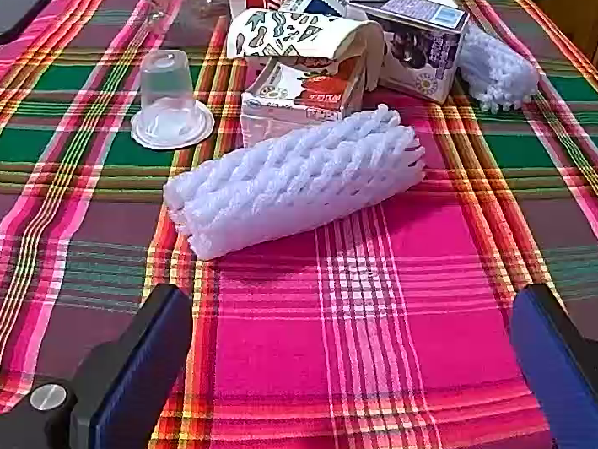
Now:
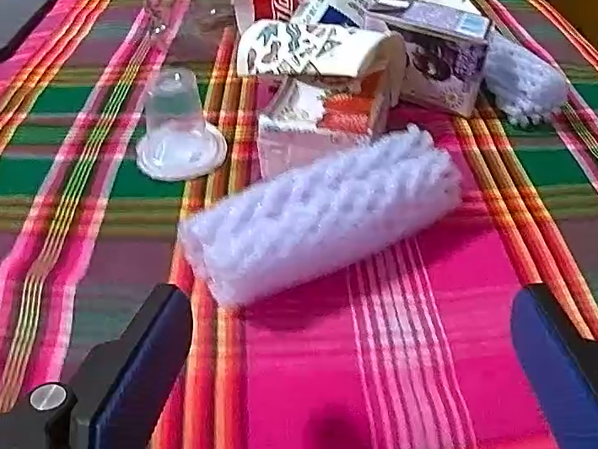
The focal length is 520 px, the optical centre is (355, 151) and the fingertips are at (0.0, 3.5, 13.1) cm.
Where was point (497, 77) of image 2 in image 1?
[472, 67]
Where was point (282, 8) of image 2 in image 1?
out of view
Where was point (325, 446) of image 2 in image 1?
[286, 386]
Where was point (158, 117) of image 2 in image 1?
[153, 94]
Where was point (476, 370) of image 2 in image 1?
[431, 327]
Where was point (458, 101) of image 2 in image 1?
[432, 88]
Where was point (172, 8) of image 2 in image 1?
out of view
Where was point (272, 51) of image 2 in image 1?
[259, 35]
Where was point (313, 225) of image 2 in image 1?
[283, 187]
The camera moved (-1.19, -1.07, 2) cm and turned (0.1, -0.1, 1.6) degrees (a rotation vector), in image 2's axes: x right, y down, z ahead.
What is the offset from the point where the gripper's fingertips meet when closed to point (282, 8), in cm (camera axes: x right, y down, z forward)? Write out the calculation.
Match in image 1: out of view, so can't triangulate
Estimated depth ≈ 32.9 cm
Right of the camera ≈ -4.7 cm
Down from the camera ≈ -9.3 cm
Offset = (right, down, depth) - fingertips = (-4.7, -9.3, 32.9) - (0.0, 3.5, 13.1) = (-4.7, -12.8, 19.8) cm
Would closing now pinch that exact spot? no
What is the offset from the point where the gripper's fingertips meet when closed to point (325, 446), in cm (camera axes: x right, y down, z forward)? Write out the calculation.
Match in image 1: (286, 386)
Lens distortion: too large to triangulate
Estimated depth ≈ 14.0 cm
Right of the camera ≈ -0.9 cm
Down from the camera ≈ 9.0 cm
Offset = (right, down, depth) - fingertips = (-0.9, 9.0, 14.0) - (0.0, 3.5, 13.1) = (-0.9, 5.5, 0.9) cm
Would closing now pinch that exact spot? no
